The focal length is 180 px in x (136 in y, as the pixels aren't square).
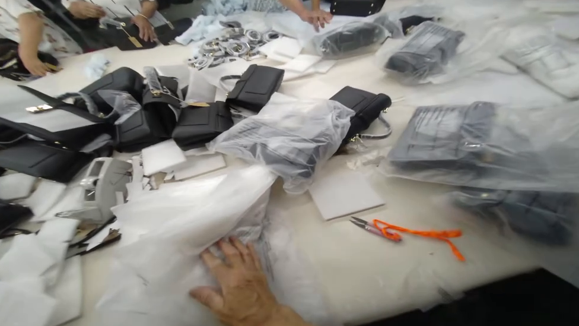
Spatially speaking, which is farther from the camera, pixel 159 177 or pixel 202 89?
pixel 202 89

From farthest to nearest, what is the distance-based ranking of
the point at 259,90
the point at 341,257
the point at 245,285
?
the point at 259,90 → the point at 341,257 → the point at 245,285

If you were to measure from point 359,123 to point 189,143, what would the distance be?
450mm

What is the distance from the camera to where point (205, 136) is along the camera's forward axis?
0.453m

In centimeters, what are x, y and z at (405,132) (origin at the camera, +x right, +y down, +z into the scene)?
(27.6, -9.8, 45.2)

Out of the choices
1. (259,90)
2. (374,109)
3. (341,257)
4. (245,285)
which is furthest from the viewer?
(259,90)

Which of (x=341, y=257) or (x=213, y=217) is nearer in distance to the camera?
(x=213, y=217)

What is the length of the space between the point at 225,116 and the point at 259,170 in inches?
12.30

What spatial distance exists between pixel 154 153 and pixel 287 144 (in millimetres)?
427

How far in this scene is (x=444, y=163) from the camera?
0.363 m

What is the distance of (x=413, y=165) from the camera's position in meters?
0.393

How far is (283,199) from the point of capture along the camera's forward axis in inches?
17.68

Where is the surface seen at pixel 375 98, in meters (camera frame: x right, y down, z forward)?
(0.228, -0.227, 0.492)

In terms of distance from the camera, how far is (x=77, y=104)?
1.898 feet

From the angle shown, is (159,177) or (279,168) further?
(159,177)

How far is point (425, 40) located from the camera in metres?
0.583

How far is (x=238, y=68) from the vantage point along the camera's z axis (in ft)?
2.305

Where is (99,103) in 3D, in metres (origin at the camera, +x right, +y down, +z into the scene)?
(-0.619, -0.257, 0.548)

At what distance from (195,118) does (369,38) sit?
801 millimetres

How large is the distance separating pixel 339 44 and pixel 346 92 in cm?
38.5

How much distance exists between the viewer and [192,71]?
576 mm

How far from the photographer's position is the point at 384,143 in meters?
0.528

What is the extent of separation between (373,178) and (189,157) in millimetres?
506
